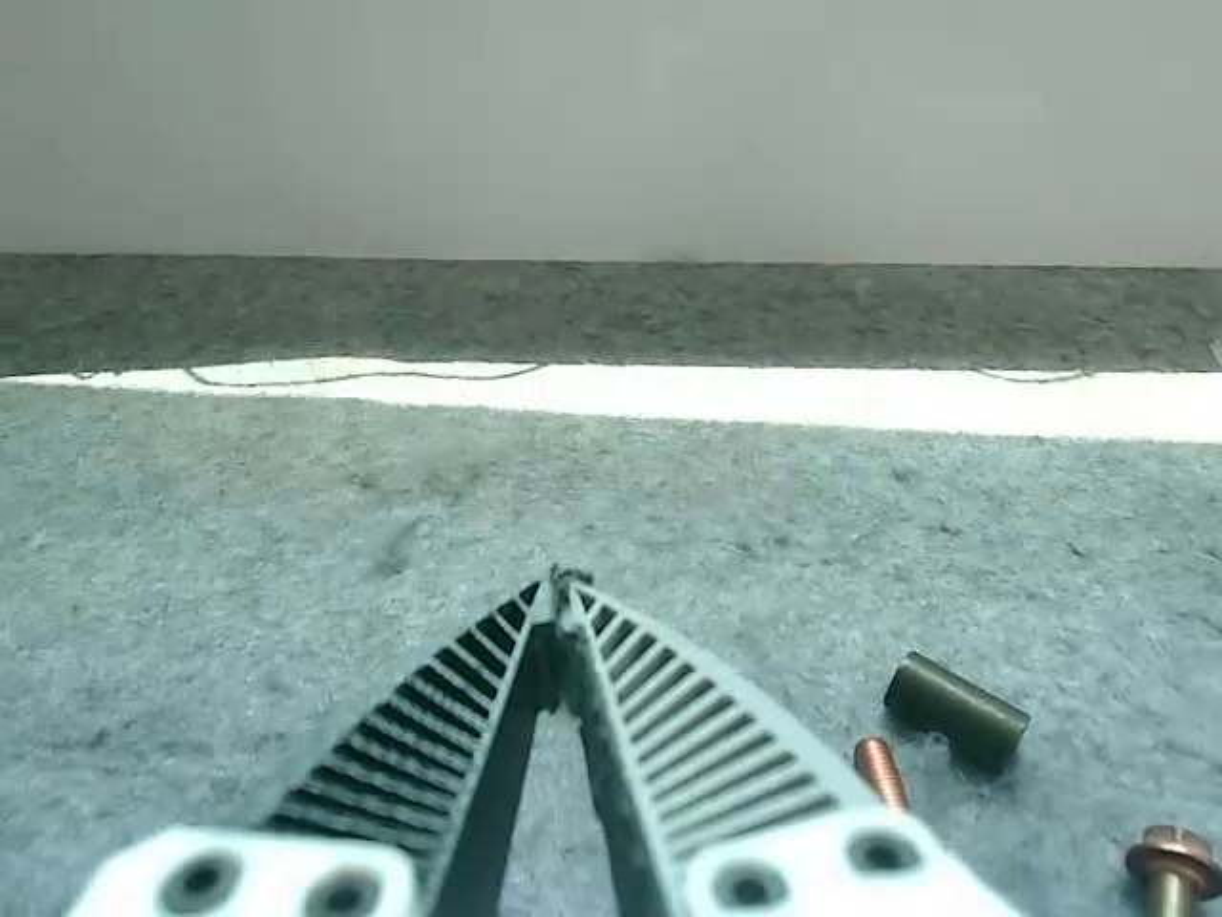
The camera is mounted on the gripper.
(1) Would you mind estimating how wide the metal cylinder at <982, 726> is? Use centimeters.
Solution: Approx. 1.5 centimetres.
